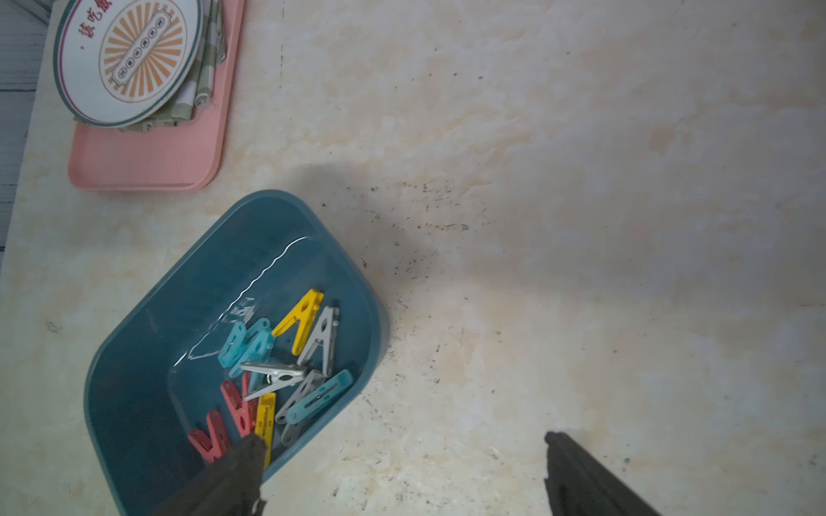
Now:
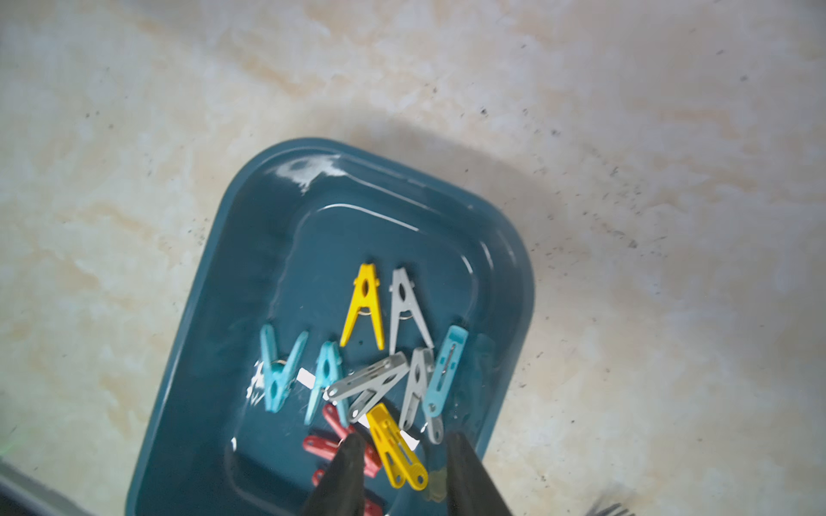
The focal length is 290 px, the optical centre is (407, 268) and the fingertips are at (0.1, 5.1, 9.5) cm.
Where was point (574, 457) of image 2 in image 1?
[511, 423]
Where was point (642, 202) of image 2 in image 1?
[455, 196]
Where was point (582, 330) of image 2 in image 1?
[460, 311]
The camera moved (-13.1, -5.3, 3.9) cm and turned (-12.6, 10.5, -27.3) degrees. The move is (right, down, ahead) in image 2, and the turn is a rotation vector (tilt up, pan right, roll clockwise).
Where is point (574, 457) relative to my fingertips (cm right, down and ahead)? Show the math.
Match in image 1: (511, 423)
Lens distortion: small
Without the rotation = (511, 423) rotated by (12.6, -10.5, 27.3) degrees = (391, 362)
Disparity in x = 391 - 574 = -183 px
Pixels from centre = 391 - 407 = -16 px
Depth = (focal length * move right - pixels from centre * move ahead) / disparity = (290 * (-13.1) - (-16) * 3.9) / (-183) = (-3799 - (-62.4)) / (-183) = -3736.6 / (-183) = 20.4 cm
Right of the camera ≈ 11.8 cm
Down from the camera ≈ 12.4 cm
Offset = (right, down, depth) - fingertips = (11.8, 12.4, 20.4) - (0.1, 5.1, 9.5) = (11.7, 7.3, 10.9) cm
Between the fingers? no
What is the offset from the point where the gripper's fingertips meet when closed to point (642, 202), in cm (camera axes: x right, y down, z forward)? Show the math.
Match in image 1: (455, 196)
Lens distortion: small
Without the rotation = (455, 196) rotated by (12.6, -10.5, 27.3) degrees = (449, 148)
Disparity in x = 449 - 642 = -193 px
Pixels from centre = 449 - 407 = 42 px
Depth = (focal length * move right - pixels from centre * move ahead) / disparity = (290 * (-13.1) - 42 * 3.9) / (-193) = (-3799 - 163.8) / (-193) = -3962.8 / (-193) = 20.5 cm
Right of the camera ≈ 16.7 cm
Down from the camera ≈ -4.3 cm
Offset = (right, down, depth) - fingertips = (16.7, -4.3, 20.5) - (0.1, 5.1, 9.5) = (16.6, -9.4, 11.0) cm
Between the fingers? no
